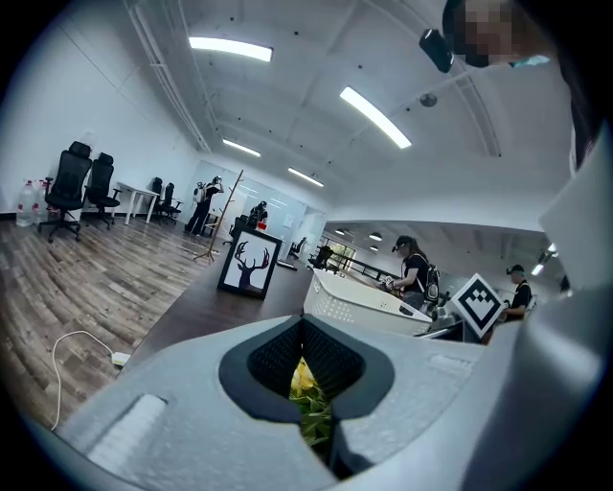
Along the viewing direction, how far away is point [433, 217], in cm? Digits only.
210.1

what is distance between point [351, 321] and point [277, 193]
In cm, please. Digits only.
515.4

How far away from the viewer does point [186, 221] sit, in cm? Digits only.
406.0

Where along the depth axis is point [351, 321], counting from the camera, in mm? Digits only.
286

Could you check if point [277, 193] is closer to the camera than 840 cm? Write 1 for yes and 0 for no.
1

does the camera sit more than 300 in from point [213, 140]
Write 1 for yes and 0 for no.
0

